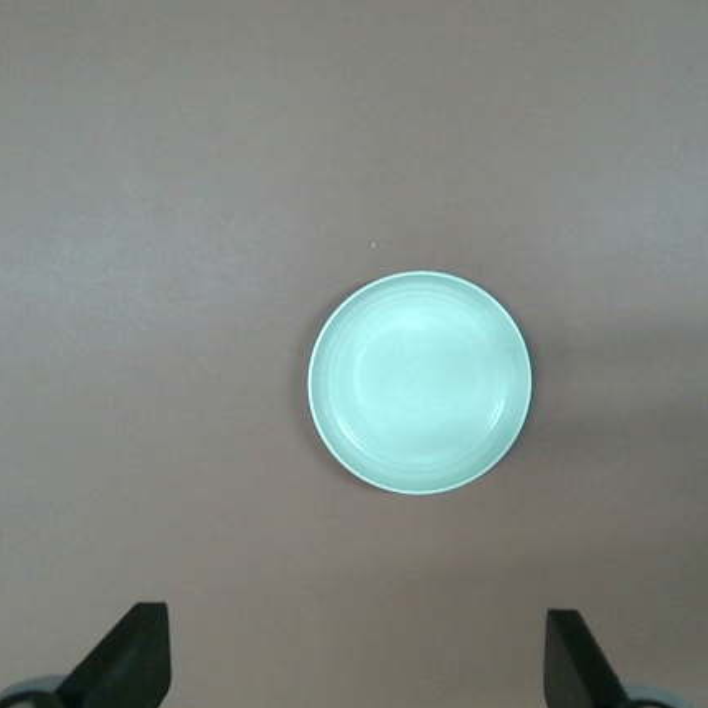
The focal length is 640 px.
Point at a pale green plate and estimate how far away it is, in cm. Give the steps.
Pixel: (420, 372)
Edges: (309, 383), (530, 383)
Apparent size = 530 − 309 = 221 px
True size ≈ 18.0 cm
Depth = focal length × true size / apparent size = 640 × 18.0 / 221 = 52.1 cm
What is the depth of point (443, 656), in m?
0.574
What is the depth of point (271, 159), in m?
0.508
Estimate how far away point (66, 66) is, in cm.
49.7
